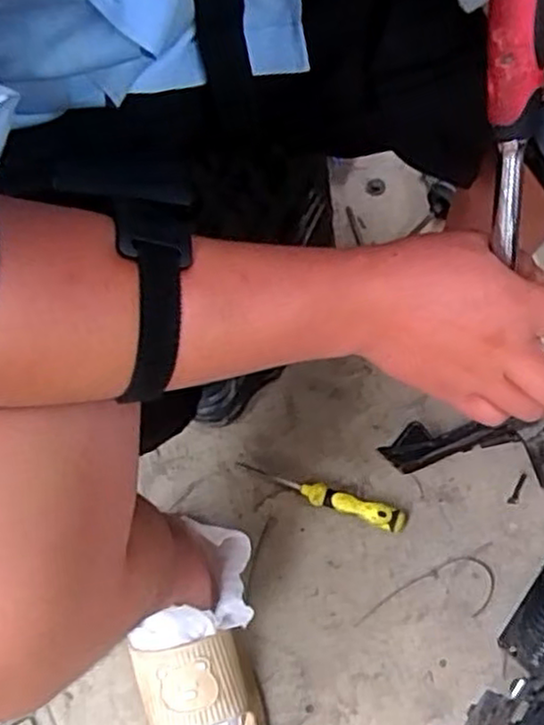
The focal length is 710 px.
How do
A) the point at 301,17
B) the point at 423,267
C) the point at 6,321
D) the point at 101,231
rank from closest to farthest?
the point at 6,321
the point at 101,231
the point at 423,267
the point at 301,17

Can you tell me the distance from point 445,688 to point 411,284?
56.9 centimetres

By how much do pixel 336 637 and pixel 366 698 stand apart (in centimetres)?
7.4

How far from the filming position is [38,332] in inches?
11.55

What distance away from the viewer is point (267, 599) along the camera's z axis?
0.824m

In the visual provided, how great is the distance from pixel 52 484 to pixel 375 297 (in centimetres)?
19.0

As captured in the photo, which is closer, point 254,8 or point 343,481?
point 254,8

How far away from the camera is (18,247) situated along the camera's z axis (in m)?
0.291

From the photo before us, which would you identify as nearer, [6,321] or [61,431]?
[6,321]

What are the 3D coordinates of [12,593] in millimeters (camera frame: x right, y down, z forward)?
(-113, 101, 305)

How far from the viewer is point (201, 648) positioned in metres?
0.723

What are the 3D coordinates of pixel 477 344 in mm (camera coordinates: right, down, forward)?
(112, -9, 384)

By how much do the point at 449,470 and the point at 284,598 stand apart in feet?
0.844

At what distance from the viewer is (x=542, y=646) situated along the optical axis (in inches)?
20.45

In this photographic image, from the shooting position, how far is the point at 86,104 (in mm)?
432

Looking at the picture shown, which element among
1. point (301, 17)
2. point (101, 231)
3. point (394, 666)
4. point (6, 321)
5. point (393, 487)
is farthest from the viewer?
point (393, 487)

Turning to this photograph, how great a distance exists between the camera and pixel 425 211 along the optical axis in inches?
40.30

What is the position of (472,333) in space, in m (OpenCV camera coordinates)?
(0.109, -0.016, 0.382)

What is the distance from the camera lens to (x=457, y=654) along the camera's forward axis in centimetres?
77.6

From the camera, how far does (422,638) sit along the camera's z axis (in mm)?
786

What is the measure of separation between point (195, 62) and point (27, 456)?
0.292m

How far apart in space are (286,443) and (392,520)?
168 mm

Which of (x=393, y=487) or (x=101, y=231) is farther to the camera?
(x=393, y=487)
